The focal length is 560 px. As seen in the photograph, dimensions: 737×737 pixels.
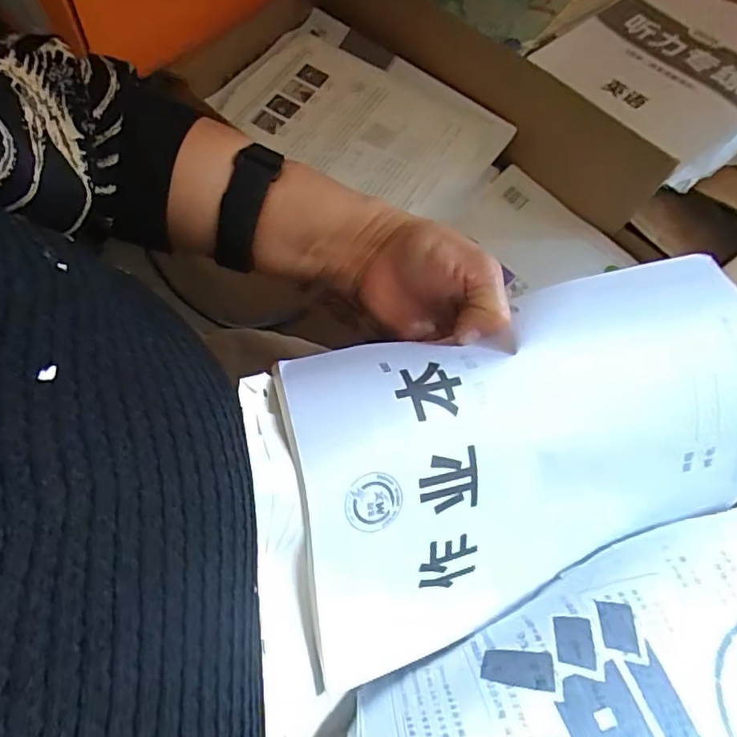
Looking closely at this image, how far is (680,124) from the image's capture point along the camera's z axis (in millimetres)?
669

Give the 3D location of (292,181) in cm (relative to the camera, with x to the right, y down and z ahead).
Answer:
(-4.7, -11.4, 32.3)

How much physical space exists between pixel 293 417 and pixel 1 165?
0.171 meters

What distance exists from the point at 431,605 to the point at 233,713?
5.71 inches

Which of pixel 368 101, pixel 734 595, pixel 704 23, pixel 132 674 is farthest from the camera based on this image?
pixel 704 23

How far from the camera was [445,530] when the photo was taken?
0.302m

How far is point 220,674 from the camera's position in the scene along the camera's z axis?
19.3 cm

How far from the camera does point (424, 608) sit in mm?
317

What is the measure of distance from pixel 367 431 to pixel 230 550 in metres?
0.096

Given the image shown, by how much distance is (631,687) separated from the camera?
29.8cm

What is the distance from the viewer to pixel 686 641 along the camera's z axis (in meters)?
0.314

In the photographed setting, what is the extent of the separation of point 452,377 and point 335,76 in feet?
1.697

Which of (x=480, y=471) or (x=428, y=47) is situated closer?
(x=480, y=471)

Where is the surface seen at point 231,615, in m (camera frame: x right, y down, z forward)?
(-0.049, 0.084, 0.204)

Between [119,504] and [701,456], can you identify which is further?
[701,456]

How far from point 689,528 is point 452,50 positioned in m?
0.555

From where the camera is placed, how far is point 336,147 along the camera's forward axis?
60.8 cm

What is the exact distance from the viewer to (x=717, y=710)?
30.2 cm

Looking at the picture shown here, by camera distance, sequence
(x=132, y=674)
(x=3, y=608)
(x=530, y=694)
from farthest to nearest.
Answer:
(x=530, y=694) > (x=132, y=674) > (x=3, y=608)

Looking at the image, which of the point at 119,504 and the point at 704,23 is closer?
the point at 119,504

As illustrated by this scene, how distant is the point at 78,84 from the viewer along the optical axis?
0.269m

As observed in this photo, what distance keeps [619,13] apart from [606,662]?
2.604ft

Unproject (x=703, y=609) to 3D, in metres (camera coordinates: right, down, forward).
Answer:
(0.166, 0.118, 0.325)
